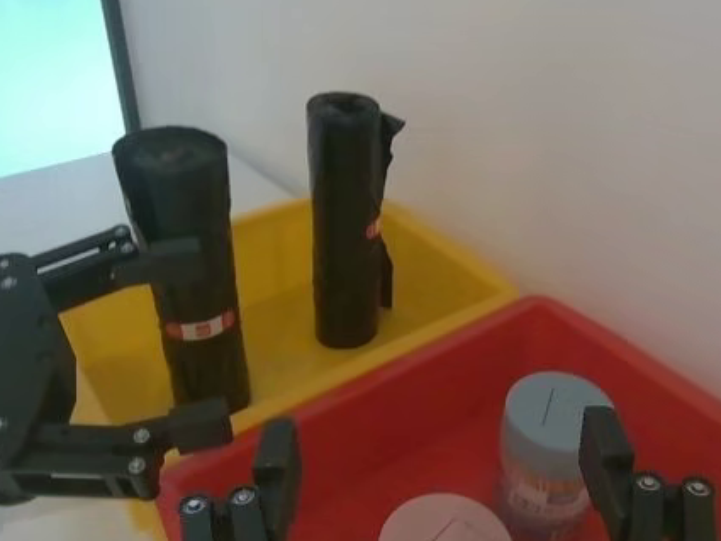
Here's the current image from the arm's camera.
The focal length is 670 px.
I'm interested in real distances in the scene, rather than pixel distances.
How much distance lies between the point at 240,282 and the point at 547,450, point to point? about 26.6 centimeters
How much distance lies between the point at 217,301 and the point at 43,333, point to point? about 12.6 centimeters
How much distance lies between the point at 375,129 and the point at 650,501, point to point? about 26.3 centimeters
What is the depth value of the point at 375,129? about 36.3 centimeters
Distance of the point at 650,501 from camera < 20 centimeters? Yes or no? yes
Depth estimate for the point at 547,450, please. about 26.8 centimeters
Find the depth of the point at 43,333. about 21.9 centimeters
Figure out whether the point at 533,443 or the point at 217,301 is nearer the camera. the point at 533,443
